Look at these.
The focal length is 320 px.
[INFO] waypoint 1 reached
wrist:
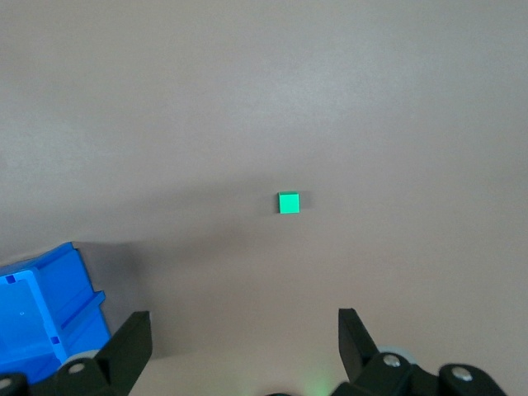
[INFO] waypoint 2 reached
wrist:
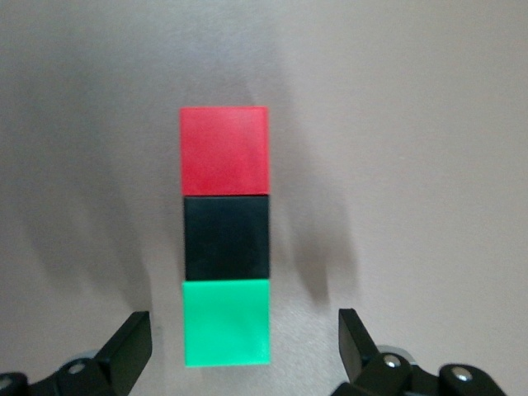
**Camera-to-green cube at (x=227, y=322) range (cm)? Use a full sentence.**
The depth at the green cube at (x=227, y=322) is 12.5 centimetres.

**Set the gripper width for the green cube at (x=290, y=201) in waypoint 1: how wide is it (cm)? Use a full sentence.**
The span of the green cube at (x=290, y=201) in waypoint 1 from edge to edge is 4.2 centimetres.

